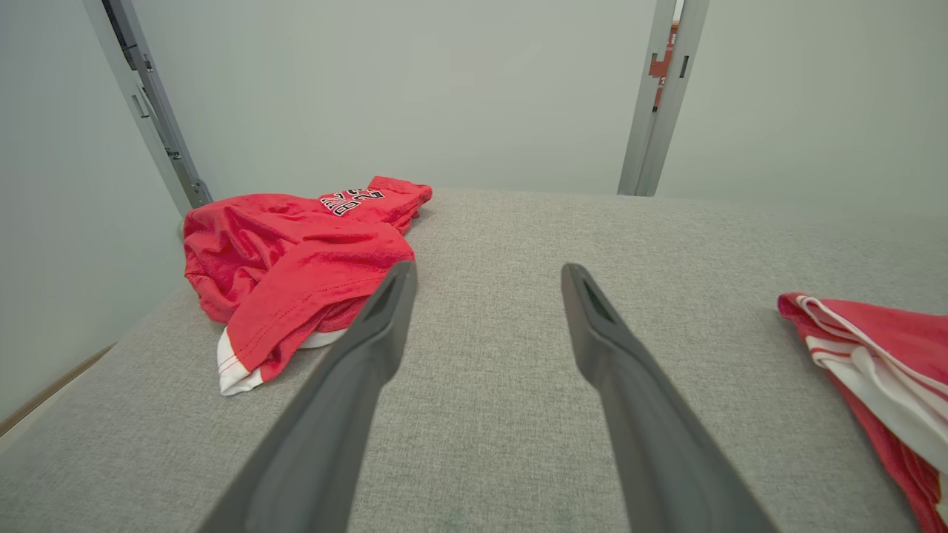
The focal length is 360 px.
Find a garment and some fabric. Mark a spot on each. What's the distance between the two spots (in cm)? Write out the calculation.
Garment: at (291, 256), depth ~ 25.3 cm
Fabric: at (489, 460), depth ~ 18.1 cm
Offset in the image plane ~ 17.1 cm
Depth offset = 25.3 - 18.1 = 7.2 cm
Straight-line distance = sqrt(offset in the image plane**2 + depth offset**2) = sqrt(17.1**2 + 7.2**2) = 18.6 cm
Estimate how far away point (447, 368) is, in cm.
22.3
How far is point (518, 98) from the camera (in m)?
0.66
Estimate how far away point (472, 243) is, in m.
0.34
